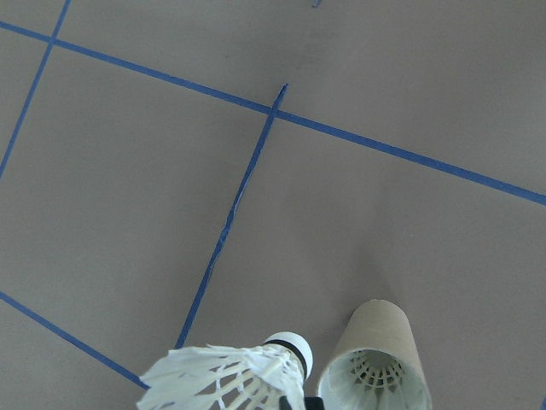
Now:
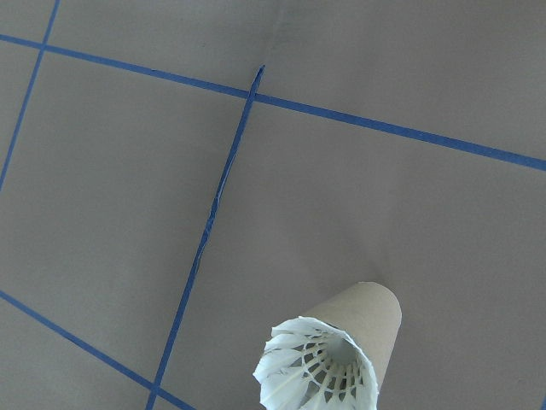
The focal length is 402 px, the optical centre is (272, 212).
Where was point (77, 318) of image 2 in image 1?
[78, 320]
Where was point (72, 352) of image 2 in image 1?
[71, 354]
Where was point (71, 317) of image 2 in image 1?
[72, 318]
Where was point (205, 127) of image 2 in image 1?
[224, 138]
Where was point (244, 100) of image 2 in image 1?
[266, 115]
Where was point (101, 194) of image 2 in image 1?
[110, 196]
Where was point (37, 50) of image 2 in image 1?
[46, 44]
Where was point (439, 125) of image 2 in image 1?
[454, 156]
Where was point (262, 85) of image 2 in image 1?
[285, 103]
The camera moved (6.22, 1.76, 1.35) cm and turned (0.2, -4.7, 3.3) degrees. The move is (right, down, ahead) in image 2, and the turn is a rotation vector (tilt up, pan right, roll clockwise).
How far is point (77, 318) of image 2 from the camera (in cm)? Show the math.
Same point in image 1: (78, 320)
Lens distortion: small
Corrected for the turn = (78, 320) rotated by (-0.2, 4.7, -3.3) degrees = (123, 327)
Disparity in x = 123 − 77 = 46 px
Pixels from centre = 123 − 272 = -149 px
Depth = (focal length × move right − pixels from centre × move ahead) ÷ disparity = (402 × 6.22 − (-149) × 1.35) ÷ 46 = (2500.44 − (-201.15)) ÷ 46 = 2701.59 ÷ 46 = 58.7 cm
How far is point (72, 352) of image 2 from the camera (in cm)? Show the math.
Same point in image 1: (71, 354)
Lens distortion: small
Corrected for the turn = (71, 354) rotated by (-0.2, 4.7, -3.3) degrees = (119, 361)
Disparity in x = 119 − 72 = 47 px
Pixels from centre = 119 − 272 = -153 px
Depth = (focal length × move right − pixels from centre × move ahead) ÷ disparity = (402 × 6.22 − (-153) × 1.35) ÷ 47 = (2500.44 − (-206.55)) ÷ 47 = 2706.99 ÷ 47 = 57.6 cm
